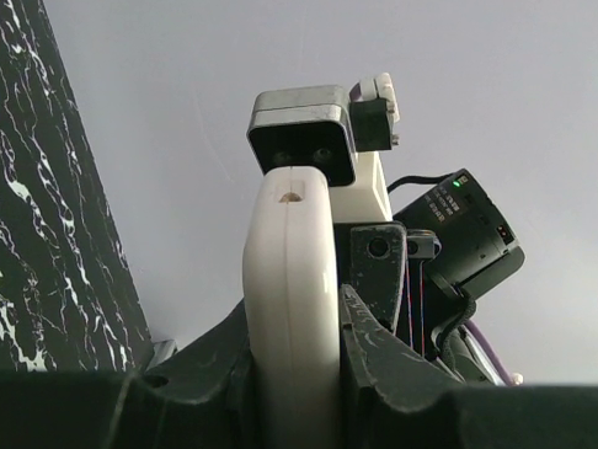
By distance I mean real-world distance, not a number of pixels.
The direct distance between point column 324, row 206 and point column 241, row 185 works out to 58.4 cm.
Between point column 224, row 369 and point column 73, row 91, the nearer to the camera turns out to be point column 224, row 369.
By my estimate, point column 582, row 230 is 70.8 cm from the camera.
A string stretched from point column 73, row 91 to point column 38, row 131 would measure 17.6 cm.
The estimated depth of point column 241, row 185 from the camera is 67.7 cm.
The range offset of point column 38, row 131 beyond point column 299, row 192 is 36.9 cm.
Measured from the camera, point column 324, row 206 is 10.2 cm away.
